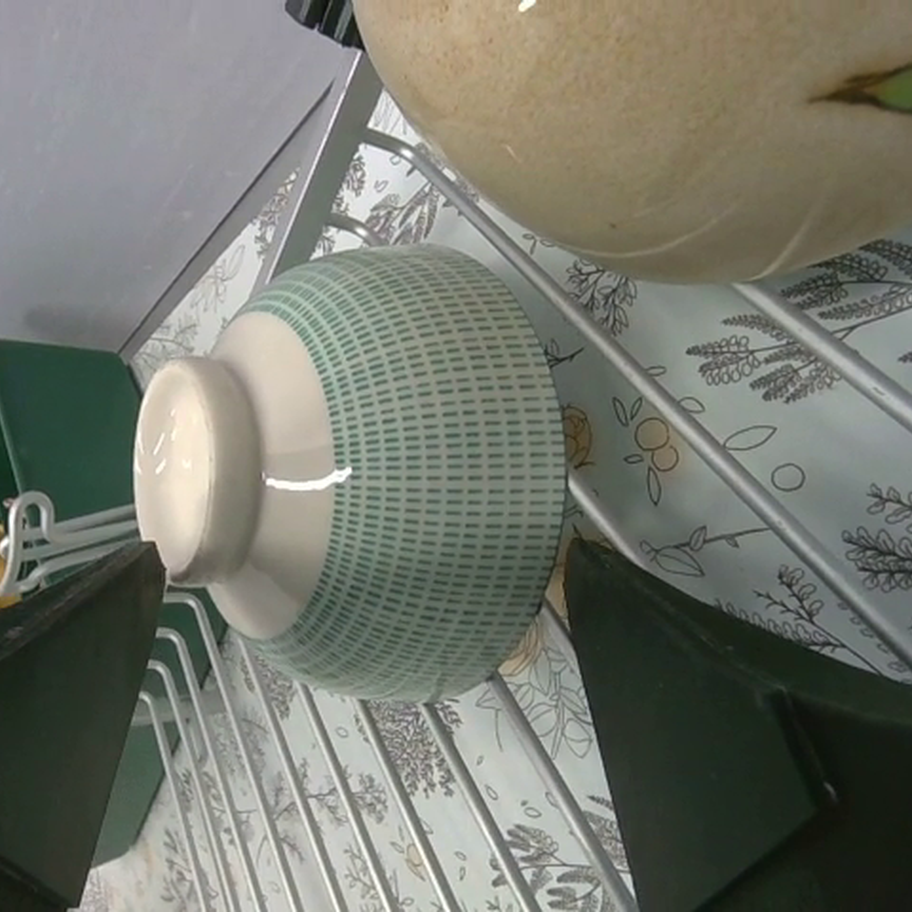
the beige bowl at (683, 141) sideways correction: right: 4 cm
